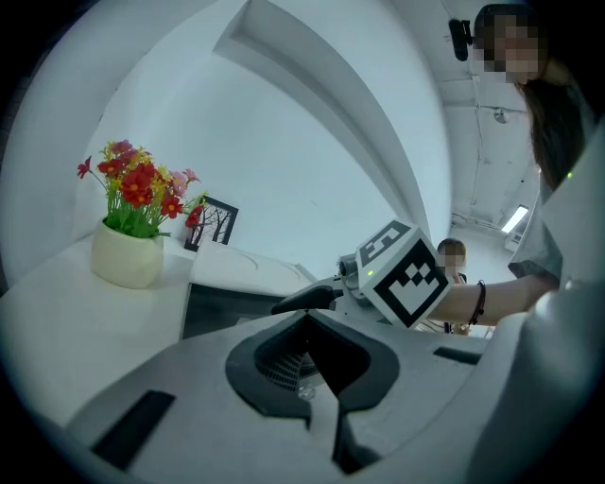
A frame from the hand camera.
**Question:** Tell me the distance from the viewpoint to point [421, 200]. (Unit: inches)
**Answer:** 34.3 inches

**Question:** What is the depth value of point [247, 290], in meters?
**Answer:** 0.178 meters

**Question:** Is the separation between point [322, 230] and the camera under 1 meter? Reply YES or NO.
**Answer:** YES

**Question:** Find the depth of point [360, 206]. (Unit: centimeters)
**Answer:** 72.3 centimeters

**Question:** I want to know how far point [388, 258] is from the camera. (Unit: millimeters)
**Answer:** 90 millimeters

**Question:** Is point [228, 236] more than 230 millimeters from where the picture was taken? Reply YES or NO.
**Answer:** YES

